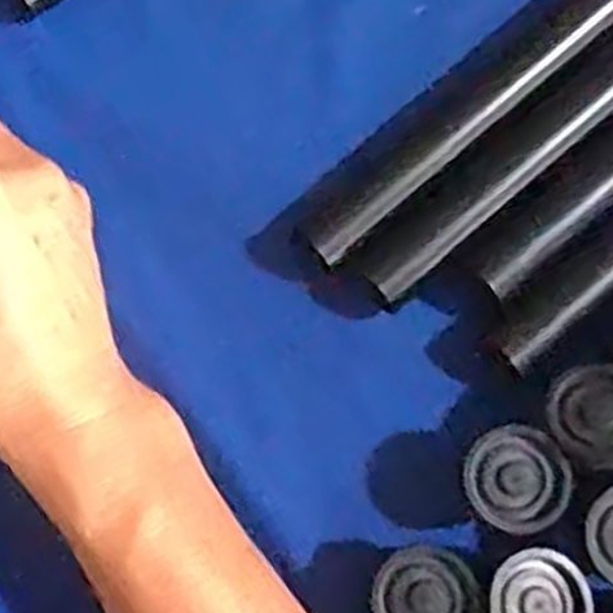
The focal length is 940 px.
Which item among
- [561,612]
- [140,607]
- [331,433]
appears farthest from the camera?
[331,433]

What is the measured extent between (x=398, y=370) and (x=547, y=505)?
7.2 centimetres

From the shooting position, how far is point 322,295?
1.186 feet

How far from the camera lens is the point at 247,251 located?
370mm

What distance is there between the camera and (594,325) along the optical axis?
0.351 meters

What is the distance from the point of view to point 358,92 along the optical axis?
38.5cm

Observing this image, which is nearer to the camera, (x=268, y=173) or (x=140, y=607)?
(x=140, y=607)

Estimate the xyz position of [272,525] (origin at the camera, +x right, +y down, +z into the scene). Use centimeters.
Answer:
(-1.3, 8.2, 35.4)

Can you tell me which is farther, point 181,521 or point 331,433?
point 331,433

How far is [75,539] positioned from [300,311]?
0.405 feet

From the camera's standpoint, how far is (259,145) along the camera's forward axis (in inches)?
14.98

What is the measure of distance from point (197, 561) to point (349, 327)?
4.43 inches

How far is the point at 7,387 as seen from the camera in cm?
28.8

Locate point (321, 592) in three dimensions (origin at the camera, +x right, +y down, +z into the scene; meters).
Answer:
(0.005, 0.105, 0.347)

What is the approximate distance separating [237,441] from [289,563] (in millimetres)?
49

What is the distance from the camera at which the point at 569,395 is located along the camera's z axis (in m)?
0.337

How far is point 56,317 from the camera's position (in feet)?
0.974

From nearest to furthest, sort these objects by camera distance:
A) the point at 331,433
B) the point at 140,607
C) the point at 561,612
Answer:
1. the point at 140,607
2. the point at 561,612
3. the point at 331,433

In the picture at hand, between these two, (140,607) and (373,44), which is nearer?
(140,607)

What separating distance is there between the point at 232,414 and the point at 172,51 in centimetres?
15.1

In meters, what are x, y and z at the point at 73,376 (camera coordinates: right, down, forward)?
(-0.075, 0.022, 0.296)

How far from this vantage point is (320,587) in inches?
13.70

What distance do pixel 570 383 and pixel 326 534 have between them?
10.4 cm
